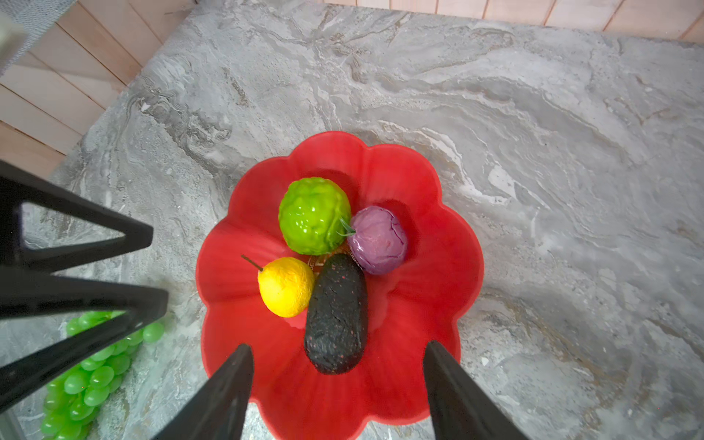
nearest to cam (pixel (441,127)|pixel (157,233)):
pixel (441,127)
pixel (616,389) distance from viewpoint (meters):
0.180
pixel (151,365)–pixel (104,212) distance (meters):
0.210
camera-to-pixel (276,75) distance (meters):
0.399
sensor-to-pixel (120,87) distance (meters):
0.553
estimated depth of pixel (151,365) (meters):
0.274
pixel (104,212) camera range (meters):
0.151
